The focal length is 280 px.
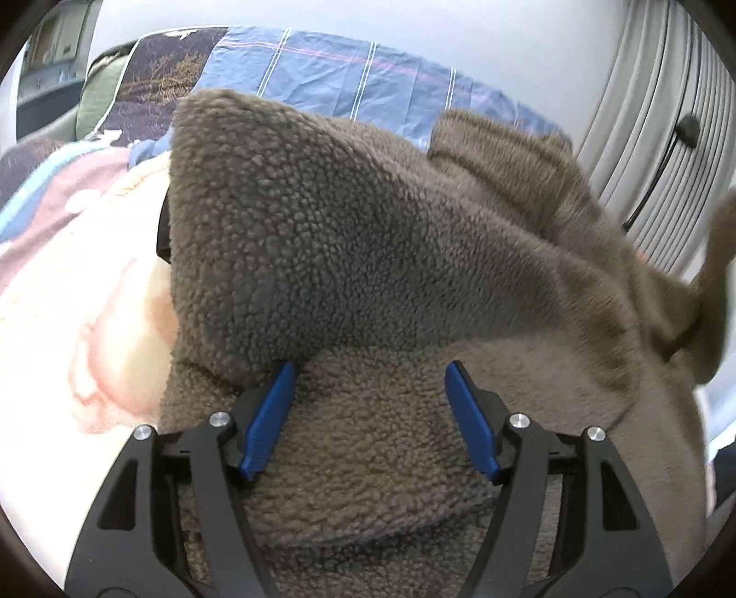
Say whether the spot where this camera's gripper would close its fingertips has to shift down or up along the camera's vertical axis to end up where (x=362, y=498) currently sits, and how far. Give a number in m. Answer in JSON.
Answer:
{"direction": "down", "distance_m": 0.030}

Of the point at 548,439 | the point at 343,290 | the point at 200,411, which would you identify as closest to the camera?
the point at 548,439

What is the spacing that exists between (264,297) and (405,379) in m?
0.07

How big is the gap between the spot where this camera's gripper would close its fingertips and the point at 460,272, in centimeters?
6.4

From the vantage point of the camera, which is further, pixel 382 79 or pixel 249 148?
pixel 382 79

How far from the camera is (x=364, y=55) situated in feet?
2.42

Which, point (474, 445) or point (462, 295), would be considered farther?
point (462, 295)

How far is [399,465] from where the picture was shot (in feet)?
0.28

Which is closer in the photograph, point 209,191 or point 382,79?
point 209,191

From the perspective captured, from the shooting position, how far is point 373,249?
11.2 centimetres

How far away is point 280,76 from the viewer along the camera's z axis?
0.69 m

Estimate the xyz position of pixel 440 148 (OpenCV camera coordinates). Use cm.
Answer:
(6.9, -13.6, 23.6)

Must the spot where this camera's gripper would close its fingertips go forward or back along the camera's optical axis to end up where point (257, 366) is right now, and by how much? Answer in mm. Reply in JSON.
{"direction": "back", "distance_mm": 30}

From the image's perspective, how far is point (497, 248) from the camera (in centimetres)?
13.7

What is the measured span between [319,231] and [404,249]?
37 mm

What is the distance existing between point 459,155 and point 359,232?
7.05 inches

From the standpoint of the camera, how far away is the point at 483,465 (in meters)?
0.06

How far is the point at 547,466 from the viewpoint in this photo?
0.170ft

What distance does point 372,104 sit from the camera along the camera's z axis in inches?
31.18

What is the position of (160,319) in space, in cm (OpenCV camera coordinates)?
(-14.1, 1.7, 15.7)

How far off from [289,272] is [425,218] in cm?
6.0

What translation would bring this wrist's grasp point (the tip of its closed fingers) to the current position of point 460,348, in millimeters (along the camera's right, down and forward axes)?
(48, -7, 8)

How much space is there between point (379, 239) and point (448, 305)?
5.0 centimetres

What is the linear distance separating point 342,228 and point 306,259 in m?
0.02

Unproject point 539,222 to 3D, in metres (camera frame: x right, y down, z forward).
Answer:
(0.158, -0.066, 0.220)

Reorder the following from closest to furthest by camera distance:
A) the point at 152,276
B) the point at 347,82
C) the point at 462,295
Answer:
the point at 462,295, the point at 152,276, the point at 347,82

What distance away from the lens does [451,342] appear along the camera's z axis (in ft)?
0.46
